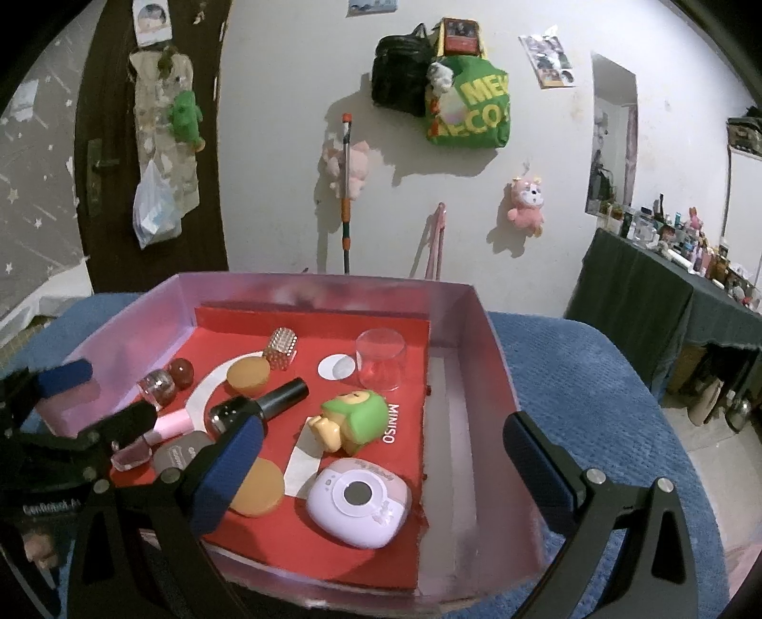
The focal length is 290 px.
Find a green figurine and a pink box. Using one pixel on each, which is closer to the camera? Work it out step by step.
Green figurine: pixel (350, 420), depth ≈ 15.6 cm
Pink box: pixel (482, 540), depth ≈ 11.7 cm
Compare the depths: 11.7 < 15.6
Answer: pink box
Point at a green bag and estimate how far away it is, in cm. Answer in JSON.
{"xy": [477, 104], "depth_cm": 75.1}
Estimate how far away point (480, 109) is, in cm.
76.4
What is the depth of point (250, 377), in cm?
21.0
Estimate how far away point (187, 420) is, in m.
0.170
